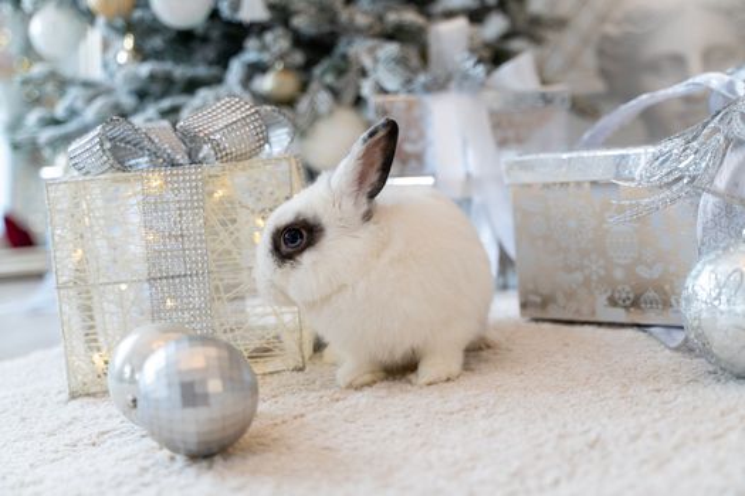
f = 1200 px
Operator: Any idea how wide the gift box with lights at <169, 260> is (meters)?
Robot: 0.171 meters.
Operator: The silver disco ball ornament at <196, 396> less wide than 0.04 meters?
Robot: No.
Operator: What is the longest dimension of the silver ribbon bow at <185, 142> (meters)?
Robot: 0.185 meters.
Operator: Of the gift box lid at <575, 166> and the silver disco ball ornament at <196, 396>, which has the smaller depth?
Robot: The silver disco ball ornament.
